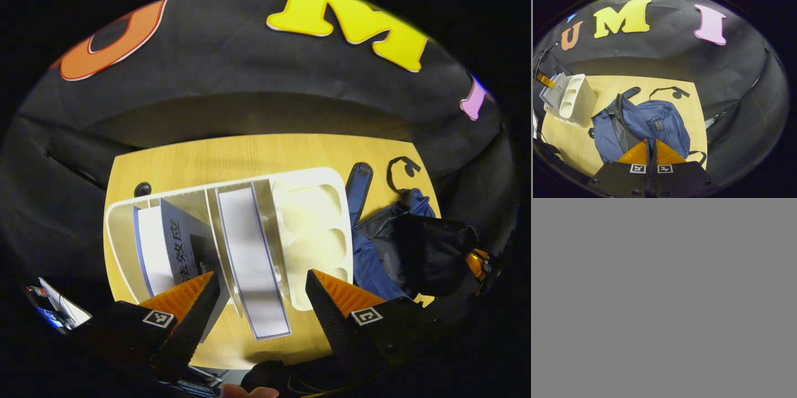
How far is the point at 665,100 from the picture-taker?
0.513 metres

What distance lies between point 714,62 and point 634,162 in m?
0.600

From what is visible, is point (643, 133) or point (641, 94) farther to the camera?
point (641, 94)

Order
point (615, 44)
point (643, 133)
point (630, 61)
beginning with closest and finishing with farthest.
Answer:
point (643, 133) → point (615, 44) → point (630, 61)

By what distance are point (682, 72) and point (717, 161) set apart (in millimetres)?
832

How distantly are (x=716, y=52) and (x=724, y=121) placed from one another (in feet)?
2.072

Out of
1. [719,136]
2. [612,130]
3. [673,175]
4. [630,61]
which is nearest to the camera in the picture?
[673,175]

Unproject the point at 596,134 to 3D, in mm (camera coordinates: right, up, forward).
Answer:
(-280, -159, 279)

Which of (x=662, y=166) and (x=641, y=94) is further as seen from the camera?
(x=641, y=94)

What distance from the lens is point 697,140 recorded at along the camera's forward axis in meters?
0.380

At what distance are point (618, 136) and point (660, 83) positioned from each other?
1.435ft

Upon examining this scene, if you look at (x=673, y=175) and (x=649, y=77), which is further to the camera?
(x=649, y=77)

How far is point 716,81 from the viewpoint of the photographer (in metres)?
0.568

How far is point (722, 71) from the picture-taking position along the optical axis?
0.490 metres

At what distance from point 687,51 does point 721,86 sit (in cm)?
37.3

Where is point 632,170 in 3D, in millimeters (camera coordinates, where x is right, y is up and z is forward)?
(-25, -69, 53)

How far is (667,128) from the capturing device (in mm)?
348

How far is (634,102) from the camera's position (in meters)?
0.477

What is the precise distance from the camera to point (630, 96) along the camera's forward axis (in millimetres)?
497

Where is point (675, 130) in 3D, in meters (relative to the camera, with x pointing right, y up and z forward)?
(0.042, -0.136, 0.347)

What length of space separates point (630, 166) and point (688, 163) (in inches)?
2.20

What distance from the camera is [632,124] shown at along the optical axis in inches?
5.69

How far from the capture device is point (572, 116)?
0.223m
